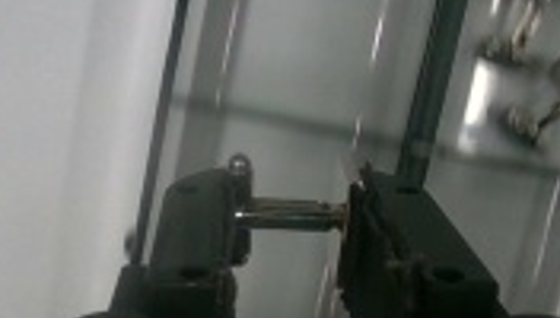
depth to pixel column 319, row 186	7.2 inches
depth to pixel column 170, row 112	6.9 inches
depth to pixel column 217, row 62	6.9 inches
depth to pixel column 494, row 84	7.3 inches
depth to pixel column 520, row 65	7.3 inches
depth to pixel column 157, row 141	6.9 inches
